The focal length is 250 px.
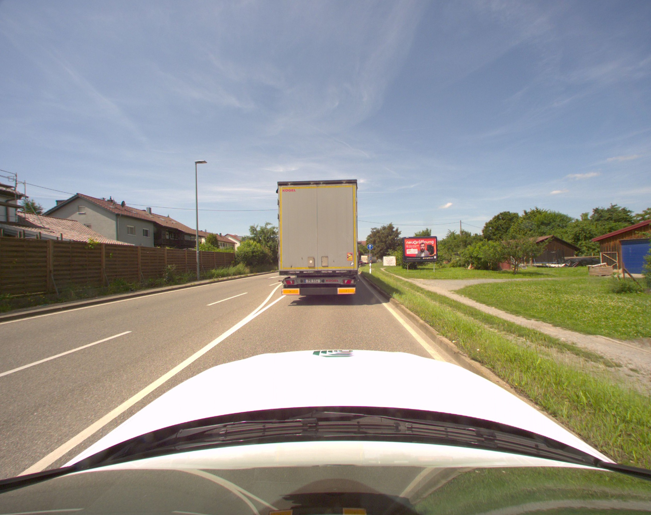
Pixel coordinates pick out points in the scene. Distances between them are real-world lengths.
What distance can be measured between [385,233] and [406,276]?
91.9ft

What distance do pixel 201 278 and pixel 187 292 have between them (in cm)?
613

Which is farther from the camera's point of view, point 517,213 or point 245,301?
point 517,213

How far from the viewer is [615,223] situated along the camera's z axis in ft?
127

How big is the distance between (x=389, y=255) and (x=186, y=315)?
42933 mm

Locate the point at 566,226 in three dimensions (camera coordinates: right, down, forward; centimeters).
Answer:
(4618, -579, 4624)

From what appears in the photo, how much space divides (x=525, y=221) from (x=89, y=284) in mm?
66887

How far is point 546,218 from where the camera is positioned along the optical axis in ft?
155

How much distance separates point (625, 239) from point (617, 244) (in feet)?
2.38

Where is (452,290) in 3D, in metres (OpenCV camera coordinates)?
(6.96, 1.81, 13.37)

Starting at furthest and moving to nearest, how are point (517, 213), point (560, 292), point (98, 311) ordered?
1. point (517, 213)
2. point (560, 292)
3. point (98, 311)

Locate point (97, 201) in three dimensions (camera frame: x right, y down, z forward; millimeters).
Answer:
(-29871, -7189, 32705)

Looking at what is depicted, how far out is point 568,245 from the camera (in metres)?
36.3

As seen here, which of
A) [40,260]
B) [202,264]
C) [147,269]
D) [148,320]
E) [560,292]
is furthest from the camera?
[202,264]

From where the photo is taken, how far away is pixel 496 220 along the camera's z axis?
62.3 m

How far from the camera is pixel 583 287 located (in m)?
12.2

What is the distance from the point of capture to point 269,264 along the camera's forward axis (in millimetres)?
30997

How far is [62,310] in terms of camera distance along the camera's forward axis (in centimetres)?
768

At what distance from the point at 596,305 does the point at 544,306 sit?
1.61m

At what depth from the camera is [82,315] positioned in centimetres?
692

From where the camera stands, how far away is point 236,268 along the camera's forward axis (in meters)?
21.8

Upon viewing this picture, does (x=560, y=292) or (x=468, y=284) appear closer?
(x=560, y=292)

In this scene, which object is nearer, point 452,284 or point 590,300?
point 590,300
